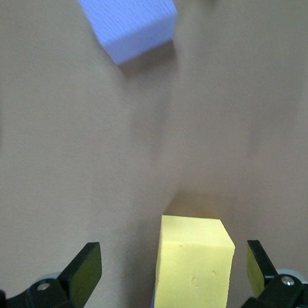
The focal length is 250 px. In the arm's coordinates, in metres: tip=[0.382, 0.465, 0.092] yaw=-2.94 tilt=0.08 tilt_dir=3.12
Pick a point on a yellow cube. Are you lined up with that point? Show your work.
Yellow cube: at (195, 262)
Going straight down, the gripper lands at: (172, 201)
Error right in the image ~ 0.018 m
Error up in the image ~ -0.033 m
Image right, in the arm's axes = (cos(yaw), sin(yaw)) = (cos(-2.94), sin(-2.94)) = (-0.980, -0.200)
Image up, in the arm's axes = (-sin(yaw), cos(yaw)) = (0.200, -0.980)
Move = error right * image right + error up * image up = 0.018 * (-0.980, -0.200) + (-0.033) * (0.200, -0.980) = (-0.024, 0.029) m
Target = tip + move = (0.382, 0.465) + (-0.024, 0.029) = (0.358, 0.494) m
Length of the move = sqrt((-0.024)**2 + 0.029**2) = 0.038 m
Lined up (within 0.02 m)? 0.038 >= 0.02, so no
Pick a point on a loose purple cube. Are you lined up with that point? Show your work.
Loose purple cube: at (129, 25)
Going straight down, the gripper lands at: (172, 201)
Error right in the image ~ -0.028 m
Error up in the image ~ 0.151 m
Image right, in the arm's axes = (cos(yaw), sin(yaw)) = (cos(-2.94), sin(-2.94)) = (-0.980, -0.200)
Image up, in the arm's axes = (-sin(yaw), cos(yaw)) = (0.200, -0.980)
Move = error right * image right + error up * image up = -0.028 * (-0.980, -0.200) + 0.151 * (0.200, -0.980) = (0.058, -0.142) m
Target = tip + move = (0.382, 0.465) + (0.058, -0.142) = (0.440, 0.323) m
Length of the move = sqrt(0.058**2 + (-0.142)**2) = 0.153 m
Lined up (within 0.02 m)? 0.153 >= 0.02, so no
